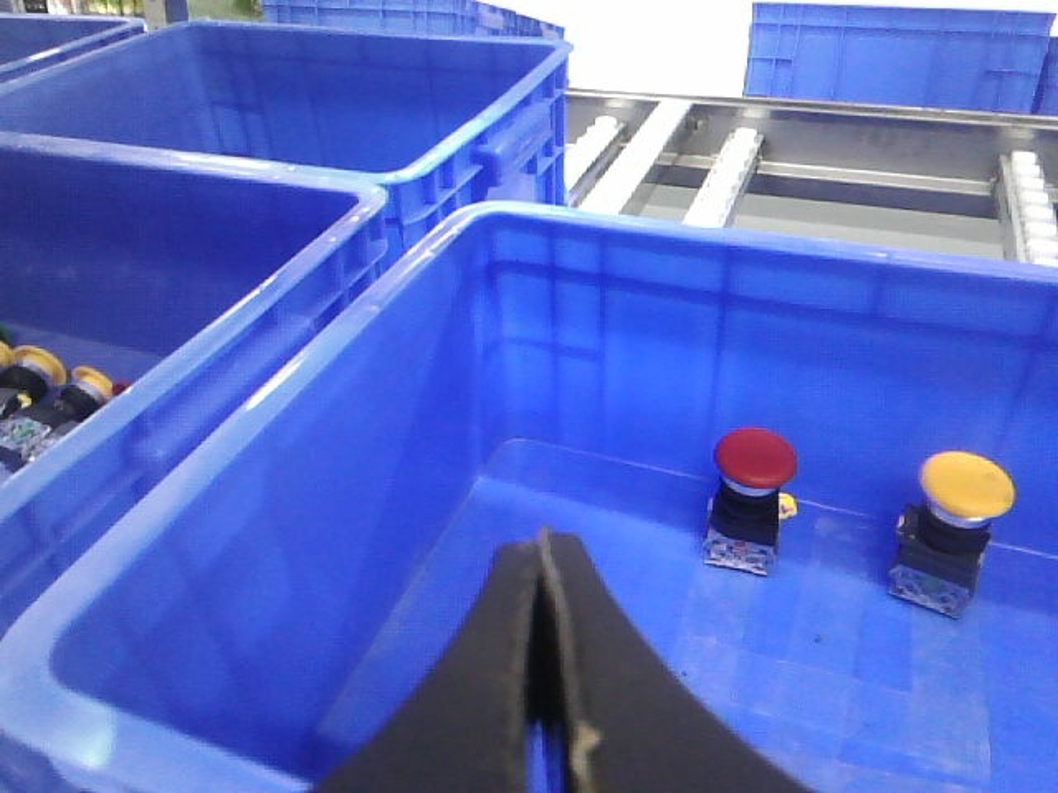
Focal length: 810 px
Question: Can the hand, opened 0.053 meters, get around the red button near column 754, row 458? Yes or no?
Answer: yes

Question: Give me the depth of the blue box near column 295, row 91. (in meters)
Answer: 0.767 meters

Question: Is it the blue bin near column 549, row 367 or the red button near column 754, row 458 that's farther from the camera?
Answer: the blue bin

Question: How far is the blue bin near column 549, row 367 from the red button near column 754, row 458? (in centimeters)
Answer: 13.0 centimeters

